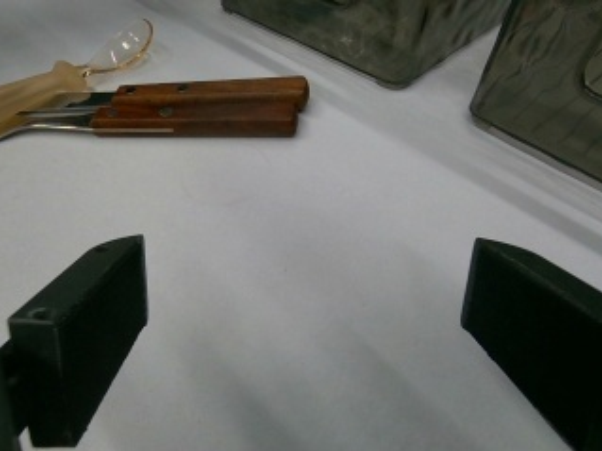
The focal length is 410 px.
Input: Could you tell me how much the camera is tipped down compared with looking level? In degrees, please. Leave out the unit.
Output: 52
